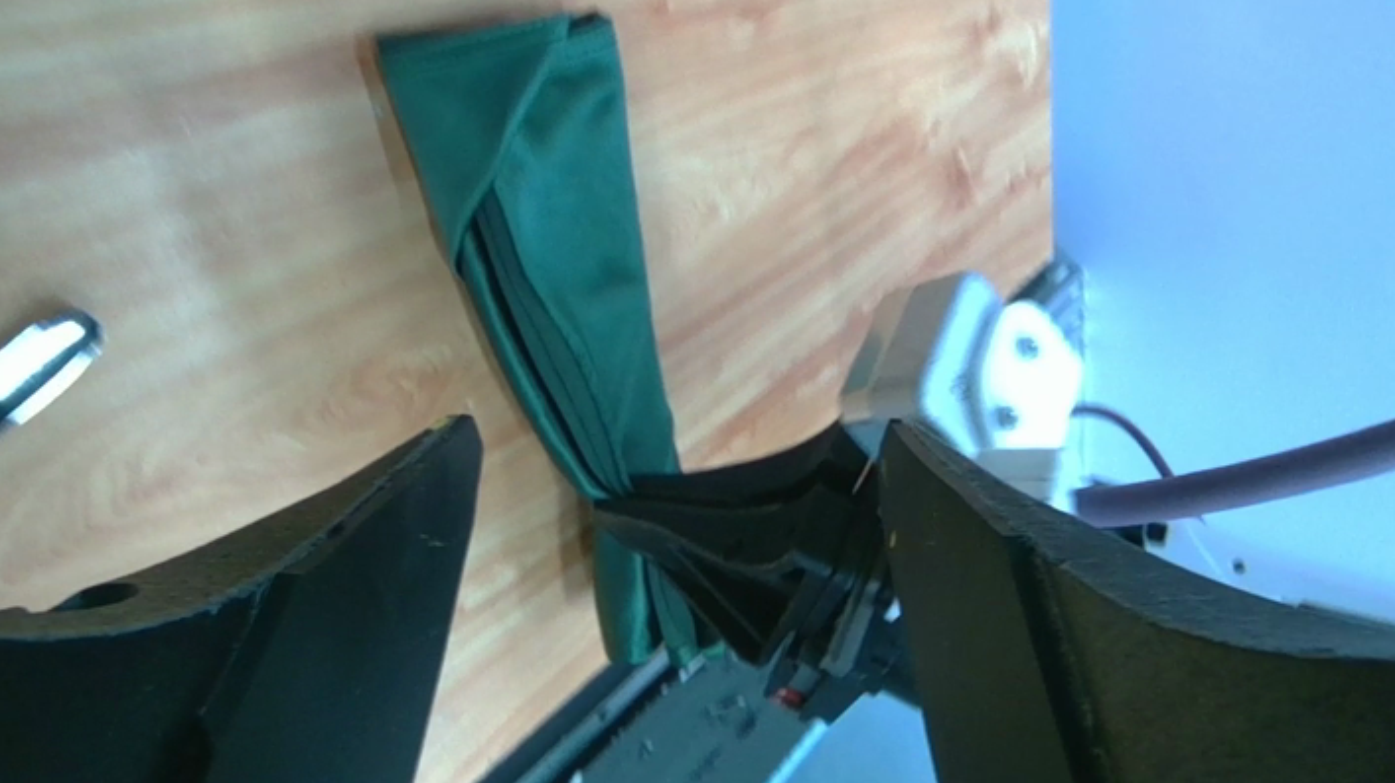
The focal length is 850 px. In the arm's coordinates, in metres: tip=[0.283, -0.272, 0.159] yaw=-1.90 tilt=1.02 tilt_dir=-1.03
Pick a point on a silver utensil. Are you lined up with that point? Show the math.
Silver utensil: pixel (42, 359)
Spot straight below the gripper: (299, 325)
Offset right in the picture ≈ -0.064 m
Offset up in the picture ≈ -0.001 m
Picture right, in the arm's axes = (cos(yaw), sin(yaw)) = (cos(-1.90), sin(-1.90)) = (-0.323, -0.946)
Picture up, in the arm's axes = (-sin(yaw), cos(yaw)) = (0.946, -0.323)
Move = offset right * picture right + offset up * picture up = -0.064 * (-0.323, -0.946) + (-0.001) * (0.946, -0.323) = (0.020, 0.061) m
Target = tip + move = (0.283, -0.272) + (0.020, 0.061) = (0.303, -0.211) m
Distance to move = sqrt(0.020^2 + 0.061^2) = 0.064 m
Lined up (within 0.02 m)? 0.064 >= 0.02, so no
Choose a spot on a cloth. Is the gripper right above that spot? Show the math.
Cloth: pixel (510, 89)
Spot straight below the gripper: (299, 325)
Offset right in the picture ≈ 0.059 m
Offset up in the picture ≈ 0.072 m
Picture right, in the arm's axes = (cos(yaw), sin(yaw)) = (cos(-1.90), sin(-1.90)) = (-0.323, -0.946)
Picture up, in the arm's axes = (-sin(yaw), cos(yaw)) = (0.946, -0.323)
Move = offset right * picture right + offset up * picture up = 0.059 * (-0.323, -0.946) + 0.072 * (0.946, -0.323) = (0.049, -0.079) m
Target = tip + move = (0.283, -0.272) + (0.049, -0.079) = (0.332, -0.351) m
Distance to move = sqrt(0.049^2 + (-0.079)^2) = 0.093 m
Lined up (within 0.02 m)? 0.093 >= 0.02, so no
